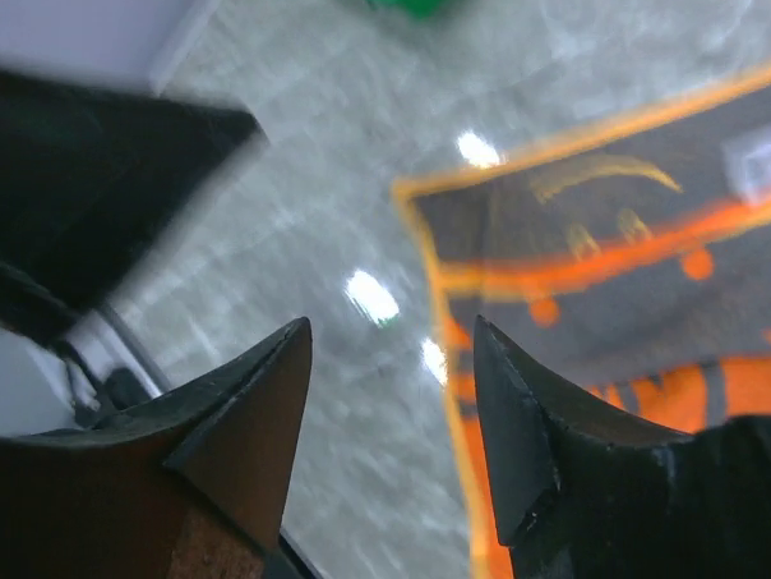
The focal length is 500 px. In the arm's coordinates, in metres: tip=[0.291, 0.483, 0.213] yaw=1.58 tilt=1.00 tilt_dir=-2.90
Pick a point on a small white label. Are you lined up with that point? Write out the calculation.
Small white label: pixel (769, 164)
Spot straight below the gripper: (505, 321)
Offset right in the picture ~ 0.155 m
Offset up in the picture ~ 0.092 m
Picture right, in the arm's axes = (cos(yaw), sin(yaw)) = (cos(1.58), sin(1.58)) = (-0.009, 1.000)
Picture up, in the arm's axes = (-sin(yaw), cos(yaw)) = (-1.000, -0.009)
Move = offset right * picture right + offset up * picture up = 0.155 * (-0.009, 1.000) + 0.092 * (-1.000, -0.009) = (-0.093, 0.154) m
Goal = tip + move = (0.291, 0.483) + (-0.093, 0.154) = (0.198, 0.637) m
Length of the move = sqrt((-0.093)**2 + 0.154**2) = 0.180 m
Lined up (within 0.02 m)? 0.180 >= 0.02, so no
